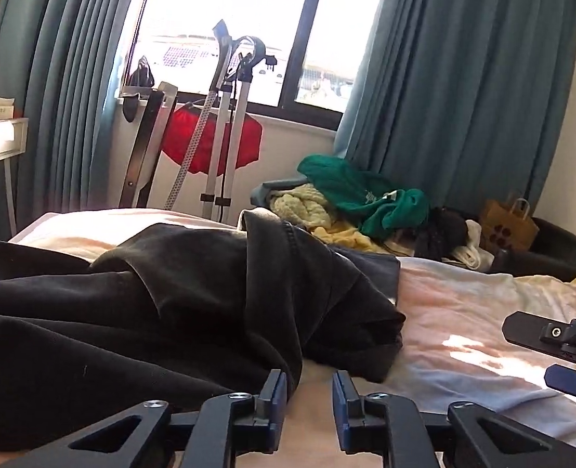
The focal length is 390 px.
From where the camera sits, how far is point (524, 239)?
168.8 centimetres

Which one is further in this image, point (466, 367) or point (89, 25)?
point (89, 25)

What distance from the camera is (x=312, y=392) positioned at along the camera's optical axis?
36.2cm

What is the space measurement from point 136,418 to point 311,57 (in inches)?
80.10

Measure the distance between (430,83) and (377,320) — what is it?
5.460 ft

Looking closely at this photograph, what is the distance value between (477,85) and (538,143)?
573mm

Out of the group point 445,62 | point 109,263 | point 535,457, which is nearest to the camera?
point 535,457

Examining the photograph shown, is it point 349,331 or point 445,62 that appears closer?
point 349,331

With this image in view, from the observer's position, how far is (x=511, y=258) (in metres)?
1.28

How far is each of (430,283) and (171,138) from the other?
1.08 metres

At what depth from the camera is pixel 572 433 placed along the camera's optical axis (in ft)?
1.10

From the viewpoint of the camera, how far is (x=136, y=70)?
180.3 centimetres

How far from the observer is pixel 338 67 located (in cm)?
188.7

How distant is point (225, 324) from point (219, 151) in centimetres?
114.2

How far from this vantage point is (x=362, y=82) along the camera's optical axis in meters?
1.69

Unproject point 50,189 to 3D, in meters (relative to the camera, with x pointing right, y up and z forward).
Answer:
(-1.165, 0.253, 1.660)

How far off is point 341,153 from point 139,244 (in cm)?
153.1

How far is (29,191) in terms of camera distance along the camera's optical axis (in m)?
1.62

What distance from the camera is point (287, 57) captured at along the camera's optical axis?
186.6 centimetres

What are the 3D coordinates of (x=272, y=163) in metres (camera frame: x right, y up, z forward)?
(-0.078, 0.342, 1.870)

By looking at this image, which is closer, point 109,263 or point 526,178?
point 109,263

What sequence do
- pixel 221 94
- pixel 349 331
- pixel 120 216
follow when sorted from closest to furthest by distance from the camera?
pixel 349 331
pixel 120 216
pixel 221 94

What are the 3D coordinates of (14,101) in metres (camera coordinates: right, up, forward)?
(-1.295, 0.674, 1.442)
